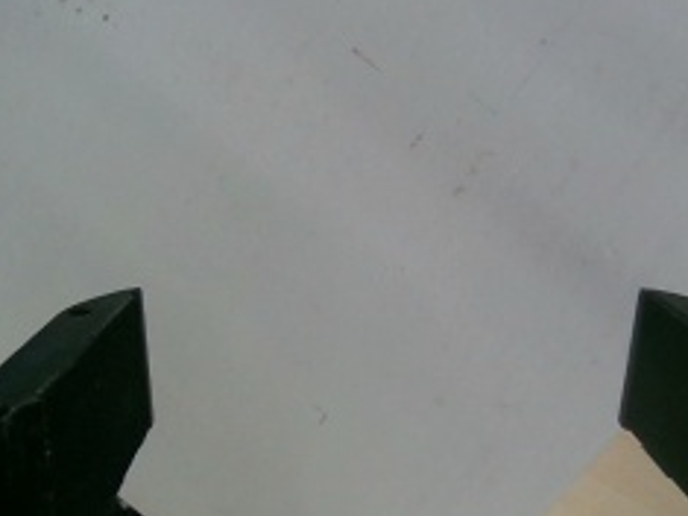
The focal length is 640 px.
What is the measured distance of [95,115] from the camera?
0.289 m

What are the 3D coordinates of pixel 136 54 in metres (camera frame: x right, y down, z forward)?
(-0.092, -0.090, 0.284)

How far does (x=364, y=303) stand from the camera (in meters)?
0.279

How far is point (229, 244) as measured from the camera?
285 mm

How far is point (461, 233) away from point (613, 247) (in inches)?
2.40

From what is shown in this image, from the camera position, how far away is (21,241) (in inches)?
11.85

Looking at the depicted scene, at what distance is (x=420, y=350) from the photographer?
0.277 metres

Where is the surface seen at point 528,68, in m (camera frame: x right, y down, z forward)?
(0.073, -0.075, 0.259)

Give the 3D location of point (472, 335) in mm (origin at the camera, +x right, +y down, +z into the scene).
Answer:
(55, 33, 272)

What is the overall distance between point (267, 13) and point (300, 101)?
0.039 meters

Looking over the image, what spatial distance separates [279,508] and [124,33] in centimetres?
22.8

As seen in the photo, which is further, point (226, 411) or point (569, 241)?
point (226, 411)

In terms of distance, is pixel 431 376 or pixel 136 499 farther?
pixel 136 499

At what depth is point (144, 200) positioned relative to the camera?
0.950 feet

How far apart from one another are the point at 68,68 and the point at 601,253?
0.246 meters

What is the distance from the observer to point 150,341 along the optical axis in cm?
29.6

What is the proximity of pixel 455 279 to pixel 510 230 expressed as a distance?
3.1 centimetres

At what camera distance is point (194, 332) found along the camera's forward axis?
0.292m

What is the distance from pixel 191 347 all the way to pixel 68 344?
8.61 inches

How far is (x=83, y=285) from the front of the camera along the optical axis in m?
0.298

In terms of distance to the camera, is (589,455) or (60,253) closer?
(589,455)
